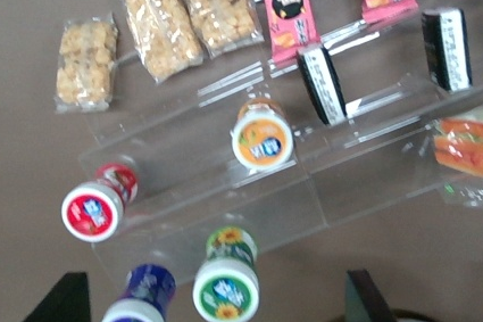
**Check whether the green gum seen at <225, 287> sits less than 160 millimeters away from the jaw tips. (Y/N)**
N

